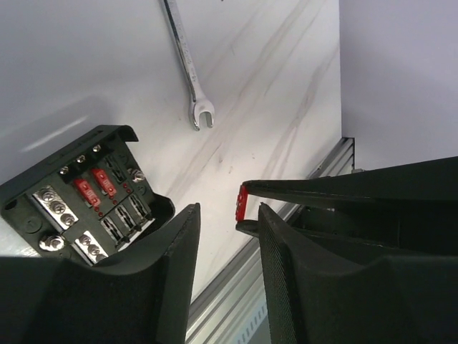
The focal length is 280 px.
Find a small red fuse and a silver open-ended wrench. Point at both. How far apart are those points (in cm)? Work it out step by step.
Small red fuse: at (101, 175), depth ≈ 17.7 cm
Silver open-ended wrench: at (201, 105), depth ≈ 27.5 cm
Difference in the image plane ≈ 8.7 cm
Depth difference = 27.5 - 17.7 = 9.8 cm
Distance = √(difference in the image plane² + depth difference²) = √(8.7² + 9.8²) = 13.1 cm
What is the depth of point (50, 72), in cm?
17.6
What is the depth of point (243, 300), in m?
0.399
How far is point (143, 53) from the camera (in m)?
0.225
